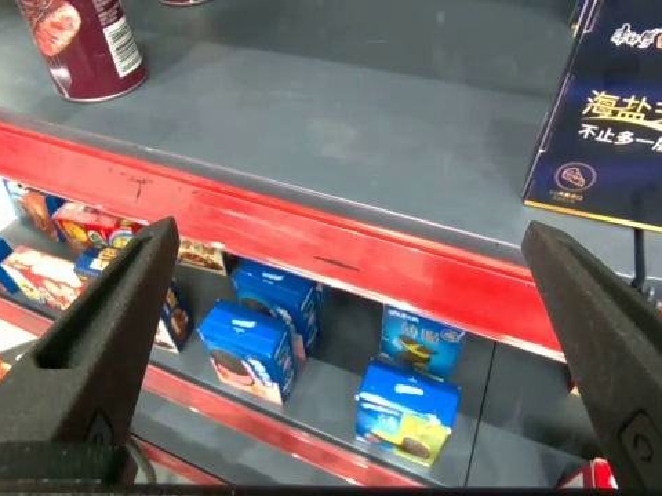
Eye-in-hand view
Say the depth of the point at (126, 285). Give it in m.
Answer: Maybe 0.091 m.
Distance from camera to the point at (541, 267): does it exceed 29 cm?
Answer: nope
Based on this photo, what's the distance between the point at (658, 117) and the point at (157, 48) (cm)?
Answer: Best guess: 35.9 cm.
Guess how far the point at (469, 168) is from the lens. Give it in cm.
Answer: 26.0 cm from the camera.
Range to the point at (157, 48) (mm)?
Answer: About 377 mm from the camera.
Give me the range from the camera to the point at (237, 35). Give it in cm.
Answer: 38.7 cm or so.
